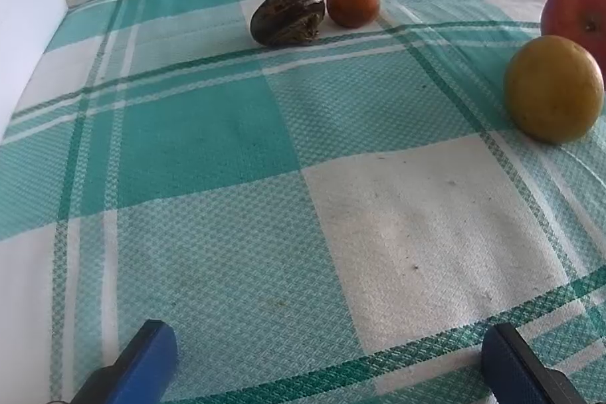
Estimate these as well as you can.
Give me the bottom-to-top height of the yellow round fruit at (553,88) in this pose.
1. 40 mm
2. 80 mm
1
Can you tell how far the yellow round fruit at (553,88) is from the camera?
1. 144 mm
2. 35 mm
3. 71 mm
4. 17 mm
1
